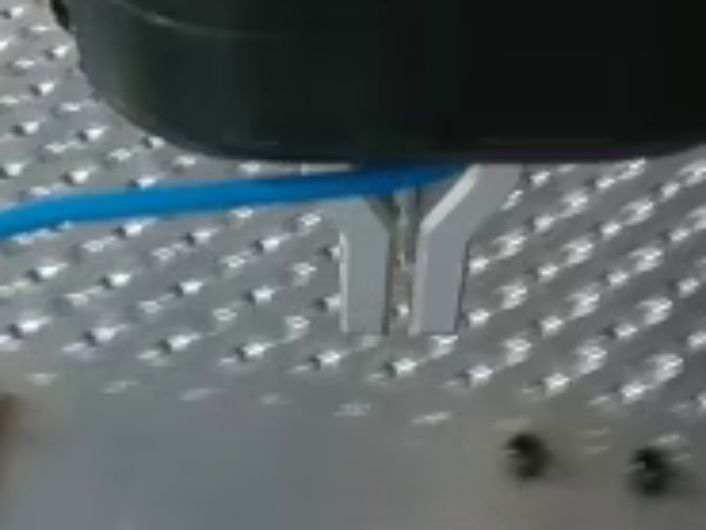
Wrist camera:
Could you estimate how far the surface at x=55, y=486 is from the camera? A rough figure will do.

272 mm

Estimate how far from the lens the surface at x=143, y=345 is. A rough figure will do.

303 mm

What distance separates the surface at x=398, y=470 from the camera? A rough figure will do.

284 mm

